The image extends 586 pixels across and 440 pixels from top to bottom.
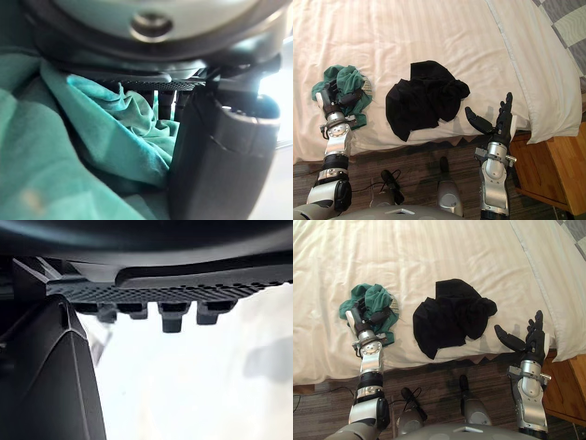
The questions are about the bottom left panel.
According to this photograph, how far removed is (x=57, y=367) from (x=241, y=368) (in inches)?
9.18

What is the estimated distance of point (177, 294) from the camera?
0.300 feet

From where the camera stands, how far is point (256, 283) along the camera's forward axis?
0.079 metres

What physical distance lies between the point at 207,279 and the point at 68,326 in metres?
0.038

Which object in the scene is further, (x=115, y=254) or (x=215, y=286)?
(x=215, y=286)

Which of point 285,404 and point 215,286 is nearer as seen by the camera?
point 215,286

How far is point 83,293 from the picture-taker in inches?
3.41

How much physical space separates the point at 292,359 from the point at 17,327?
0.215m

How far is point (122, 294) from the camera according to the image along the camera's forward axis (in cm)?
9.0

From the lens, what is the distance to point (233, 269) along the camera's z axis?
7.0cm

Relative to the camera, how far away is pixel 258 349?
253 millimetres

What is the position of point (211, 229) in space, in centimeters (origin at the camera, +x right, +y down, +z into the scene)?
(1.2, -1.8, 5.3)

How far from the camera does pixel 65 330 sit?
0.067m

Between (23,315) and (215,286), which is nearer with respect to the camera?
(23,315)

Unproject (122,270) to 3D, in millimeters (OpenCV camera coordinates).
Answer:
(-6, -14, 68)

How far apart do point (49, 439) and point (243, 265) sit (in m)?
0.059

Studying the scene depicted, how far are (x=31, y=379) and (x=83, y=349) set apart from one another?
0.025 meters

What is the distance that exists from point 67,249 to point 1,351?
2.2 cm

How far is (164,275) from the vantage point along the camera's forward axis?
0.240ft

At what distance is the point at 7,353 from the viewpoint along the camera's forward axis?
0.047 meters

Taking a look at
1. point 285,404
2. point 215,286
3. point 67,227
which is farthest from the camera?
point 285,404

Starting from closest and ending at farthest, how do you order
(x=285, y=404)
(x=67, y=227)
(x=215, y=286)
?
(x=67, y=227) → (x=215, y=286) → (x=285, y=404)

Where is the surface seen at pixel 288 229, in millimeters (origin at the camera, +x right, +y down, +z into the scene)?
(26, -19, 55)
